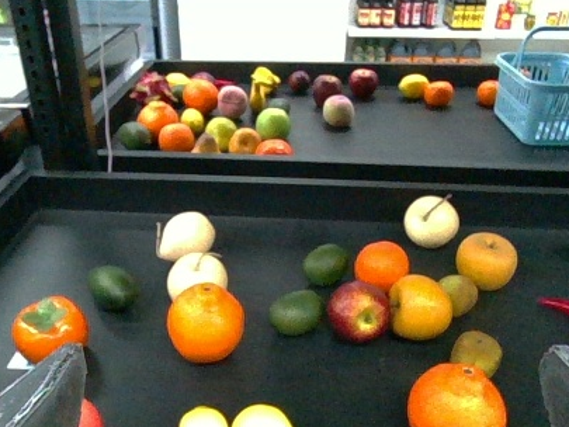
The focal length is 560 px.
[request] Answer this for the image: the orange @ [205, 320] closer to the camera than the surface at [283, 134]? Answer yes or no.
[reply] yes
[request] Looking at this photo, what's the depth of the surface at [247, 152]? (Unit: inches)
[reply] roughly 49.4 in
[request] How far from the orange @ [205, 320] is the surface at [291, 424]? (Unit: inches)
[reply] roughly 6.2 in
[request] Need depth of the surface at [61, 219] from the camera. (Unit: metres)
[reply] roughly 1.022 m
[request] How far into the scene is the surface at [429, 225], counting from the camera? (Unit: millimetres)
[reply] roughly 919 mm
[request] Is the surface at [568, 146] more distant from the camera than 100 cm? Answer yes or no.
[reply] yes
